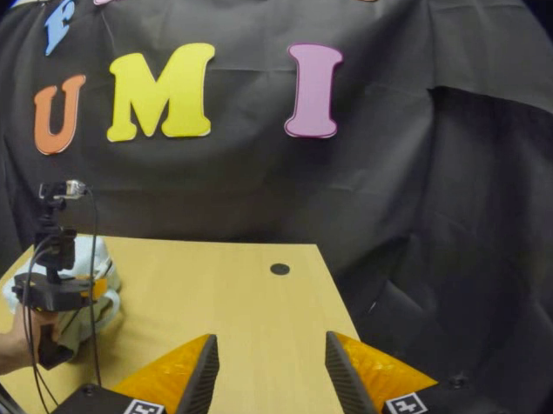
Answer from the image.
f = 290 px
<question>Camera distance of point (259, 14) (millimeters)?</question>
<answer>It's about 608 mm away.</answer>
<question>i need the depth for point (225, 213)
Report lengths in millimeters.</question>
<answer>Close to 817 mm.</answer>
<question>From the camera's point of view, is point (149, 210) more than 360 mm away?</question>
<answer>Yes.</answer>
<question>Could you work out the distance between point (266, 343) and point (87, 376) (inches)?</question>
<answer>It comes to 14.3 in.</answer>
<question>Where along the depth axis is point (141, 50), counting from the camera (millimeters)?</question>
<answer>Around 620 mm.</answer>
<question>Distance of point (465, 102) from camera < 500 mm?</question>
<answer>No.</answer>
